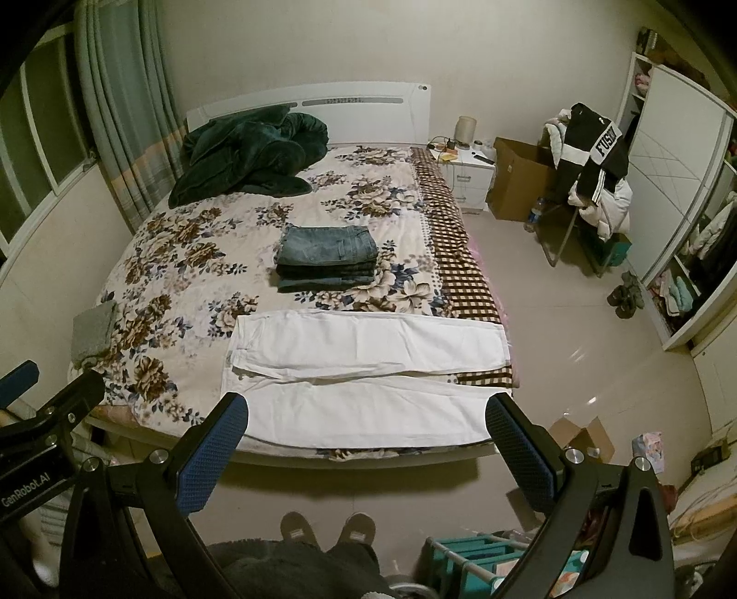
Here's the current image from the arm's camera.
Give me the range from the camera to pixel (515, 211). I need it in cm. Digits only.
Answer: 194.2
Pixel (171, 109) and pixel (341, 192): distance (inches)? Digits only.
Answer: 64.2
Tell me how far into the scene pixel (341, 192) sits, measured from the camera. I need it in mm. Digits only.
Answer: 1333
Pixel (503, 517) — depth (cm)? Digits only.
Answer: 88.2
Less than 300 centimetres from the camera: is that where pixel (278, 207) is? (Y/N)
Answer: Y
